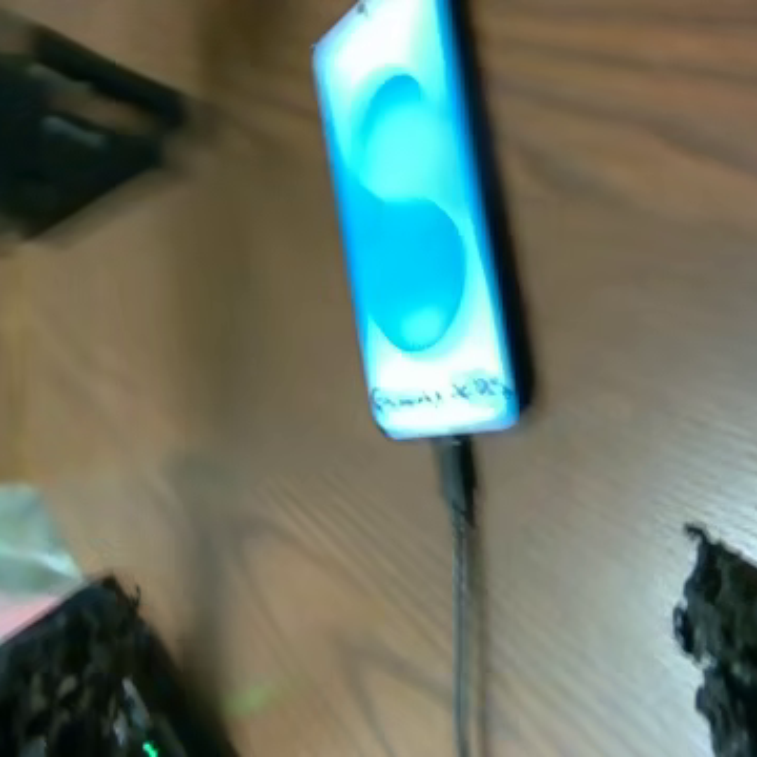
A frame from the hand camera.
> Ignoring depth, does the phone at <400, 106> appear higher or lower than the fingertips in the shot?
Higher
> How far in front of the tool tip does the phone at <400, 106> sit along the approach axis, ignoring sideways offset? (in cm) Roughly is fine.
18 centimeters
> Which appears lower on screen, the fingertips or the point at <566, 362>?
The fingertips
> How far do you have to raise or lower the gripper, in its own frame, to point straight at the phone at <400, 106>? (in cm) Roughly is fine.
Up by 6 centimeters
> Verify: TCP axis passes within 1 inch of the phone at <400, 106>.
No
